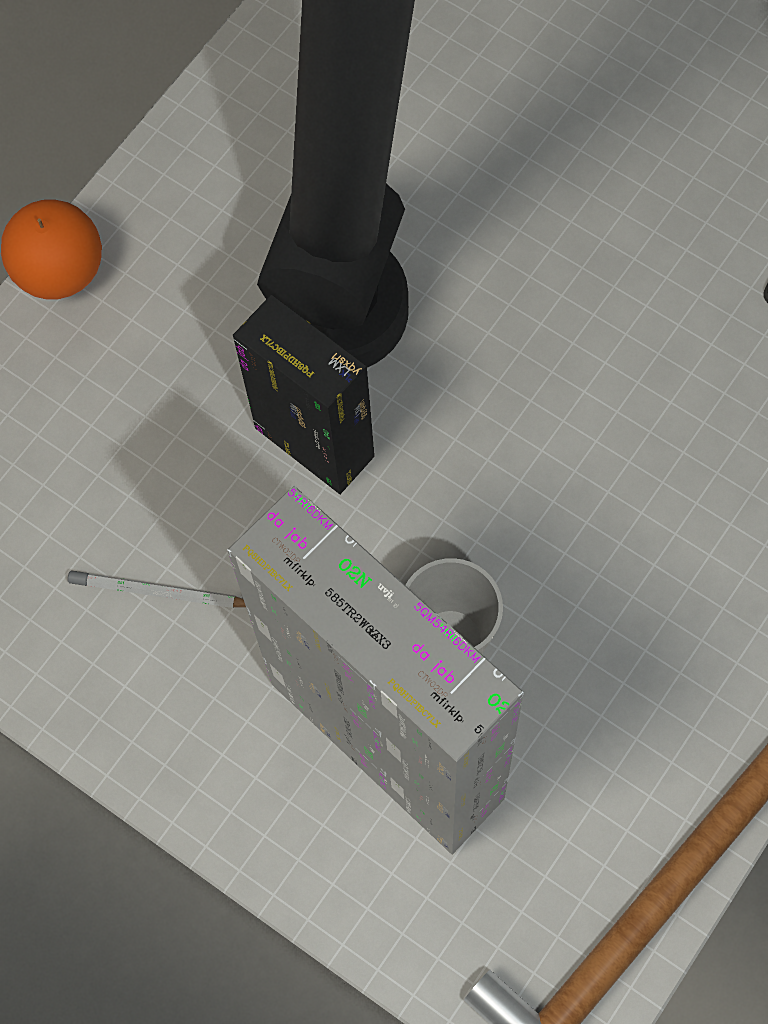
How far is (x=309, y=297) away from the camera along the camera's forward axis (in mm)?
1278

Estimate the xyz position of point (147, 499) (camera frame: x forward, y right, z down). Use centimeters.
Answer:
(134.2, -17.7, -0.9)

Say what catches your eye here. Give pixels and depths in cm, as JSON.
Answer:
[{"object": "pencil", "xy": [155, 589], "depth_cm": 130.8}]

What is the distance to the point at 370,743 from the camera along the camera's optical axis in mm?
1146

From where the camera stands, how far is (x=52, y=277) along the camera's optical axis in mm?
1351

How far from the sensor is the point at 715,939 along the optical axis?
2.117 metres

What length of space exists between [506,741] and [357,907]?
23.7 cm

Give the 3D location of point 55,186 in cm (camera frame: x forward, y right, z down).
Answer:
(249.7, -45.7, -45.3)

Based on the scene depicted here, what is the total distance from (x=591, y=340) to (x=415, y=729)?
19.13 inches

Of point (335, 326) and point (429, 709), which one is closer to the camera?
point (429, 709)

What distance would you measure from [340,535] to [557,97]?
23.11 inches

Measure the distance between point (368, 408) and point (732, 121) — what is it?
419mm

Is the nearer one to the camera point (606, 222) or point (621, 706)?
point (621, 706)

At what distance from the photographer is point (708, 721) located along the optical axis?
4.173 ft

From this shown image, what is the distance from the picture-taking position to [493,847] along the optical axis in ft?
4.085

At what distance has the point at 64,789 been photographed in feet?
7.219

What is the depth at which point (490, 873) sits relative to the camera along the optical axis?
1.239 metres
